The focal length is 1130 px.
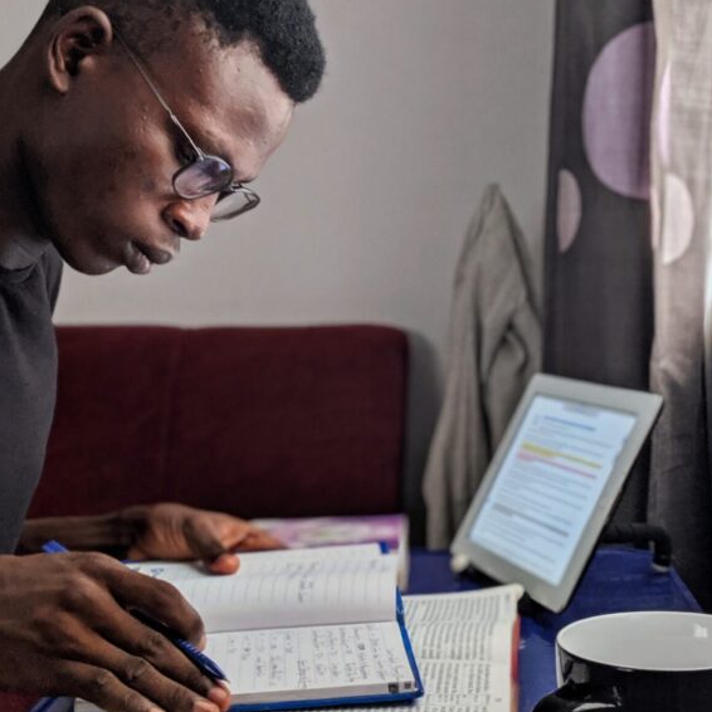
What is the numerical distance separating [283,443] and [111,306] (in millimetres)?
470

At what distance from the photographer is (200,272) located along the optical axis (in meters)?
2.15

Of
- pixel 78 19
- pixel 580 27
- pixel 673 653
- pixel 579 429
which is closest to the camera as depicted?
pixel 673 653

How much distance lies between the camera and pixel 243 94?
3.07 ft

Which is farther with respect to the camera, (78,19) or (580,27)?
(580,27)

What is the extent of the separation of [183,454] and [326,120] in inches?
26.4

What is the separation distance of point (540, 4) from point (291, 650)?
59.2 inches

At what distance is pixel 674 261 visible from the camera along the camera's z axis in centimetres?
128

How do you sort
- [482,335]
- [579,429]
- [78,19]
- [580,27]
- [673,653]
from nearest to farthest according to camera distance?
[673,653] < [78,19] < [579,429] < [580,27] < [482,335]

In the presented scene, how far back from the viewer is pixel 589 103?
1.51 m

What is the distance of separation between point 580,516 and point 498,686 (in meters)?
0.37

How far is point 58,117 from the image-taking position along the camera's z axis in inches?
37.0

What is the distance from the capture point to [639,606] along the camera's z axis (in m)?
1.11

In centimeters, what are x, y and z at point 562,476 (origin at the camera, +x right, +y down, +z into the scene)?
(23, 13, 124)

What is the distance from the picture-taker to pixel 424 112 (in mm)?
2077

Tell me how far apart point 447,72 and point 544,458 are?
3.25 ft

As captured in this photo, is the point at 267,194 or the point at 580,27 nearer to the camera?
the point at 580,27

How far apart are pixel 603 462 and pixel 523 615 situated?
177mm

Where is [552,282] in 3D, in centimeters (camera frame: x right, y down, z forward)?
(29, -11, 166)

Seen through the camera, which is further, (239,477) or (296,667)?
(239,477)

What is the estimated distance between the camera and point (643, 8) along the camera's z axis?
1.47 meters

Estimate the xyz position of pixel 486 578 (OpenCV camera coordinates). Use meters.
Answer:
(0.15, 0.26, 1.31)

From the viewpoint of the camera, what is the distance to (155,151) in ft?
3.02
